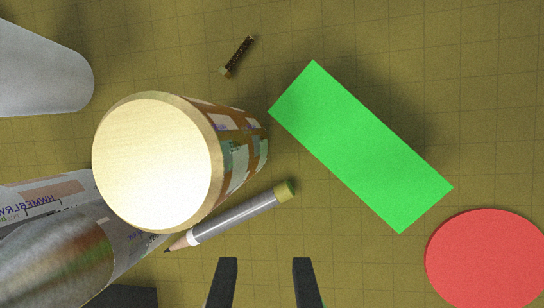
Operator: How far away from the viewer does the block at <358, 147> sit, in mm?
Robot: approximately 159 mm
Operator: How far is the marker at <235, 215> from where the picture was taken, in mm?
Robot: approximately 218 mm
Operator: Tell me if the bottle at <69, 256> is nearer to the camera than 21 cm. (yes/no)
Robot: yes
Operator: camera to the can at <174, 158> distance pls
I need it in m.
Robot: approximately 0.105 m
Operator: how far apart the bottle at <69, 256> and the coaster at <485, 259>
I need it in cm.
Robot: approximately 28.8 cm
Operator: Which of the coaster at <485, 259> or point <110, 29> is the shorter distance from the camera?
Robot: the coaster at <485, 259>
